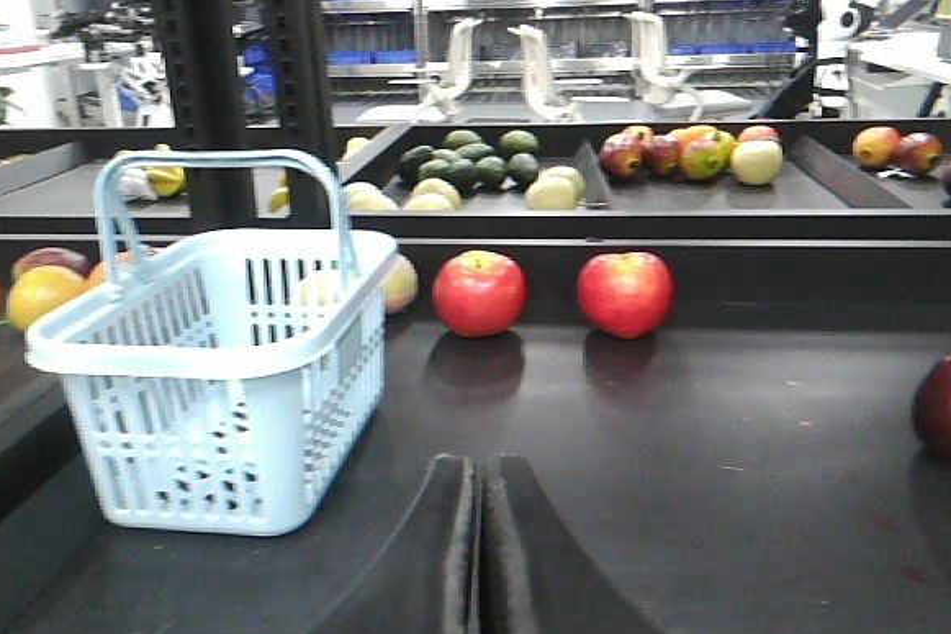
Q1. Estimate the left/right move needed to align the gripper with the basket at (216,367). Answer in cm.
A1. Close to 14.9 cm to the left.

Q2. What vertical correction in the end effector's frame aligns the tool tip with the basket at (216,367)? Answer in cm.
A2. You'd move 13.1 cm down.

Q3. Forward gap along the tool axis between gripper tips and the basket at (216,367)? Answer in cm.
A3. Something like 33.7 cm.

